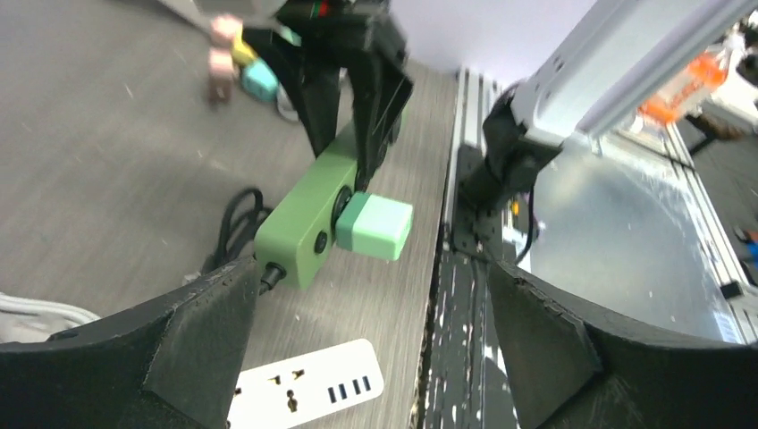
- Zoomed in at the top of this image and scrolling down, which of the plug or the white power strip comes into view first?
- The plug.
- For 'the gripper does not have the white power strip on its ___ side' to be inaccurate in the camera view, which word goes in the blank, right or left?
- Left.
